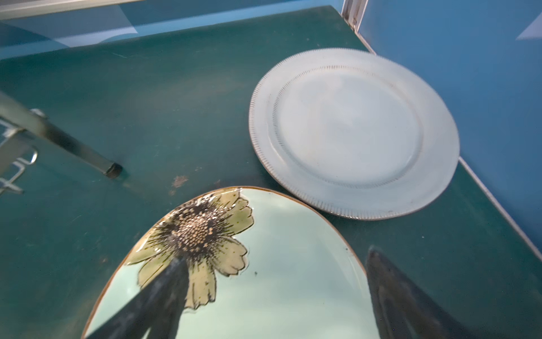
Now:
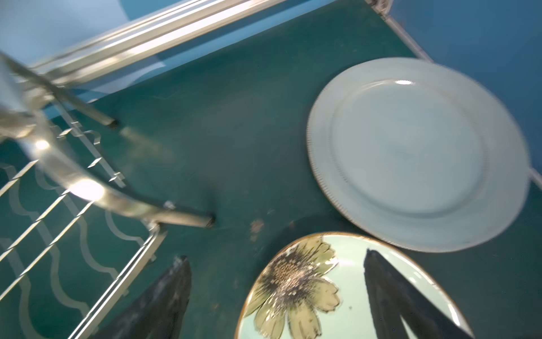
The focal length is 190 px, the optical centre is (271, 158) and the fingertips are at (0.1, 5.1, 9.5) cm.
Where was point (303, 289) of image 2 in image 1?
[209, 247]
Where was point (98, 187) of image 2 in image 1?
out of view
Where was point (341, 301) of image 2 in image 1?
[247, 265]
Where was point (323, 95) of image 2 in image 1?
[276, 68]
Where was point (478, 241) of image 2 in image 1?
[402, 212]
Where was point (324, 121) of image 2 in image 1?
[272, 90]
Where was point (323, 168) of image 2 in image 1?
[260, 129]
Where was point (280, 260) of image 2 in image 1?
[187, 209]
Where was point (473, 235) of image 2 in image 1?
[398, 206]
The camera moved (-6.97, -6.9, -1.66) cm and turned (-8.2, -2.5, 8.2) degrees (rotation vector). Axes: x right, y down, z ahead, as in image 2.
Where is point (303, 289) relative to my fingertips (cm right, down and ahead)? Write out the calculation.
Match in image 1: (209, 247)
Lens distortion: small
Corrected for the turn = (209, 247) rotated by (8.2, 2.5, -8.2) degrees = (232, 222)
Shift in x = 232 - 303 = -71 px
Pixels from centre = 232 - 271 = -39 px
Depth = (focal length × move right - pixels from centre × move ahead) / shift = (190 × (-6.97) - (-39) × (-1.66)) / (-71) = (-1324.3 - 64.74) / (-71) = -1389.04 / (-71) = 19.6 cm
Right of the camera ≈ 3.3 cm
Down from the camera ≈ 12.5 cm
Offset = (right, down, depth) - fingertips = (3.3, 12.5, 19.6) - (0.1, 5.1, 9.5) = (3.2, 7.4, 10.1) cm
If I closed now, would that point be between the fingertips? no
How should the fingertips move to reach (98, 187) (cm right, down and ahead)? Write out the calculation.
Match in image 1: out of view, so can't triangulate
Depth ≈ 11.1 cm
Right of the camera = (x - centre x) × depth / focal length = (98 - 271) × 11.1 / 190 = -10.1 cm
Down from the camera = (y - centre y) × depth / focal length = (187 - 158) × 11.1 / 190 = 1.7 cm
Offset = (right, down, depth) - fingertips = (-10.1, 1.7, 11.1) - (0.1, 5.1, 9.5) = (-10.2, -3.4, 1.6) cm
If I closed now, would that point be between the fingertips? no
